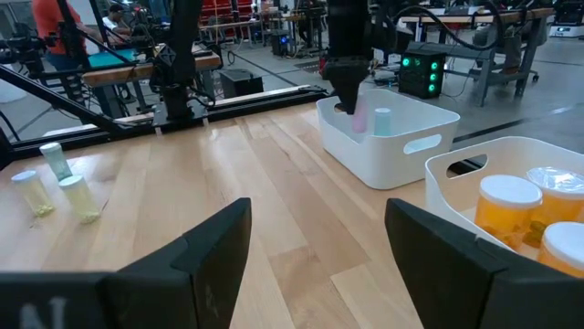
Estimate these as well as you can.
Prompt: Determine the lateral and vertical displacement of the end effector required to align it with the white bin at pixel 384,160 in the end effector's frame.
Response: Aligning the claw with the white bin at pixel 384,160 in the gripper frame takes 10.6 centimeters to the right and 6.9 centimeters down.

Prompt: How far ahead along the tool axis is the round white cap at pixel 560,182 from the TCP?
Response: 14.4 centimeters along the approach axis.

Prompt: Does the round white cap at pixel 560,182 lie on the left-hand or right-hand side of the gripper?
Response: From what I can see, right.

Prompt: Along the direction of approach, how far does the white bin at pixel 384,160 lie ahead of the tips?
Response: Roughly 25.5 centimeters ahead of the tips.

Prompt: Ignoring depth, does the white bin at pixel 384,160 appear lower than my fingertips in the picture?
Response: No.

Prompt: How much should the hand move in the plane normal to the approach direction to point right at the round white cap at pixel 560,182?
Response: You'd move 22.9 centimeters to the right and 5.0 centimeters down.

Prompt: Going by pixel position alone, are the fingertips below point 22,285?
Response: No.

